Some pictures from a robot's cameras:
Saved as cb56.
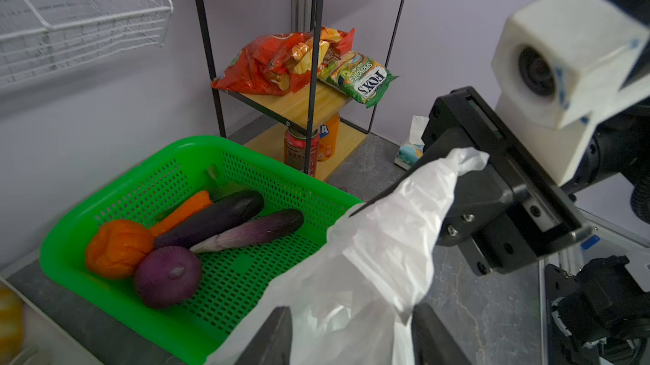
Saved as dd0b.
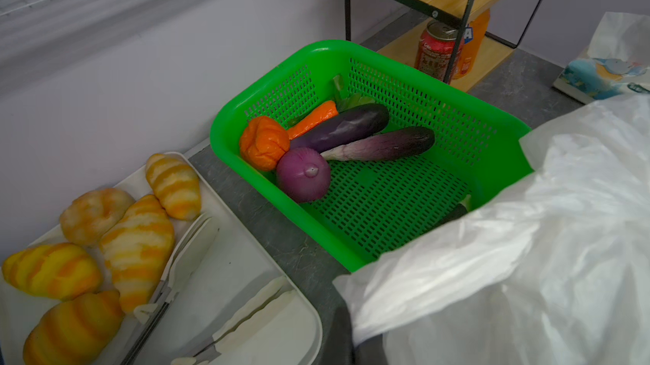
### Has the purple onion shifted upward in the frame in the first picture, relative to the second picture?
No.

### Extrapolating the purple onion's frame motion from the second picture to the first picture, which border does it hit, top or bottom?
Bottom.

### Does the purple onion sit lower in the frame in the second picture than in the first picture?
No.

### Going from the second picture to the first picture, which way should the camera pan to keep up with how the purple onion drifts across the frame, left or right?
Left.

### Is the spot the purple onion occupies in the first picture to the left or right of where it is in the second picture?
Left.

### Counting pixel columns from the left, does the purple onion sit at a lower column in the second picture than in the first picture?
No.

